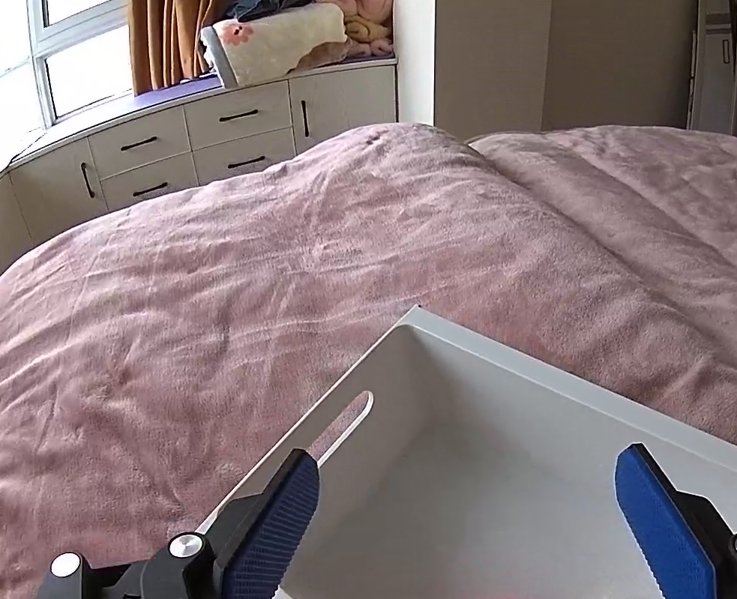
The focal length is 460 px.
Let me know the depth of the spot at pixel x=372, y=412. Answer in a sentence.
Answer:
Measured from the camera, the spot at pixel x=372, y=412 is 27.7 centimeters away.
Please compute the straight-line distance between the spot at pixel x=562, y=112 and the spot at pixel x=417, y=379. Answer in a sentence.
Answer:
The Euclidean distance from the spot at pixel x=562, y=112 to the spot at pixel x=417, y=379 measures 153.2 centimeters.
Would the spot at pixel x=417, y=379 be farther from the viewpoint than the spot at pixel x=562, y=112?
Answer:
No
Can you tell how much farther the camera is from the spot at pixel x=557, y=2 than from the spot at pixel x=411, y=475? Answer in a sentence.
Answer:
The depth of the spot at pixel x=557, y=2 exceeds that of the spot at pixel x=411, y=475 by 91.0 centimeters.
